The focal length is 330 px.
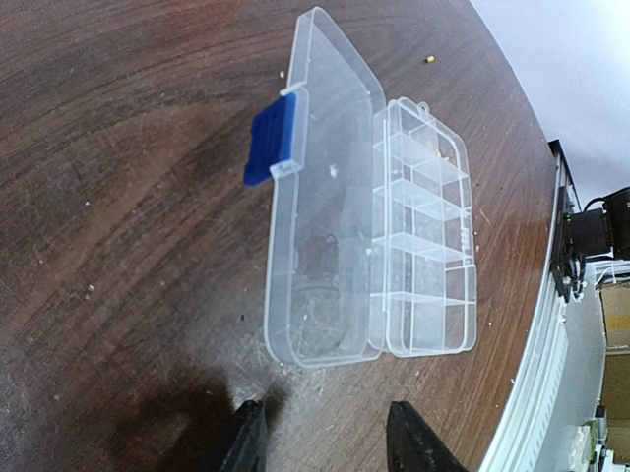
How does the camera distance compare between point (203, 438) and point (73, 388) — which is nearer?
point (73, 388)

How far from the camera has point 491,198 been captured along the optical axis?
0.804 ft

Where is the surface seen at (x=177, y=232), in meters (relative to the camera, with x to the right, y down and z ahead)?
(-0.047, -0.004, 0.101)

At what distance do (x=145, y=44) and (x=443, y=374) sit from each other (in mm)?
216

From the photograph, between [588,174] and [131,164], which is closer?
[131,164]

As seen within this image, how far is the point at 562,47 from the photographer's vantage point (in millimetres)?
373

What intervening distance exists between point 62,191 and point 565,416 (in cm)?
53.1

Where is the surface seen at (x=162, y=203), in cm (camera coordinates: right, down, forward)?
(-5.2, -1.4, 9.9)

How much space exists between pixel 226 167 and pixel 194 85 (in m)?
0.037

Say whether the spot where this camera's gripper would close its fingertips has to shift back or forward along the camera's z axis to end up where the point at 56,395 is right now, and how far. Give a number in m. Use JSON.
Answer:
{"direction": "back", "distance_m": 0.025}

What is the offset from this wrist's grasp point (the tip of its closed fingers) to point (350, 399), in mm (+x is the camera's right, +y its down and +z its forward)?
(10, 12, 37)

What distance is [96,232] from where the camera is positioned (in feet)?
0.277

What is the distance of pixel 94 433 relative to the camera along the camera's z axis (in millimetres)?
72

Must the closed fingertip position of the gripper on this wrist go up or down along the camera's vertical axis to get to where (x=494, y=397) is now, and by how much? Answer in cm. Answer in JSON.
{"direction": "down", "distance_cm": 5.9}

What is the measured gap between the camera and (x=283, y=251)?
0.080 metres

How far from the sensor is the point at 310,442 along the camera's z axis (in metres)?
0.115

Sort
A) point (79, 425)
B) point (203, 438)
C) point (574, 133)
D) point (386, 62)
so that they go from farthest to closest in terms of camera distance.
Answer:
point (574, 133) → point (386, 62) → point (203, 438) → point (79, 425)

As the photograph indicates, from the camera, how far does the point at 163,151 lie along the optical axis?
101mm

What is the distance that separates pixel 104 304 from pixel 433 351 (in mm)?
135

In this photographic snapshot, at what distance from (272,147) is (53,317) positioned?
0.082 meters

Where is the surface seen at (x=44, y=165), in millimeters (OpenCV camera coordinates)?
(-87, -25, 76)

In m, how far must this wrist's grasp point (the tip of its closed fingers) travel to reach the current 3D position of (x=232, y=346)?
0.039

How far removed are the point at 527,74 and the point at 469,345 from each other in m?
0.507

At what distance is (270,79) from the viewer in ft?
0.436

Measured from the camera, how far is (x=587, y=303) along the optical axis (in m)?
0.455

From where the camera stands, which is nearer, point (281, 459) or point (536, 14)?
point (281, 459)

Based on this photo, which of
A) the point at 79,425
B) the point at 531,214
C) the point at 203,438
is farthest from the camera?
the point at 531,214
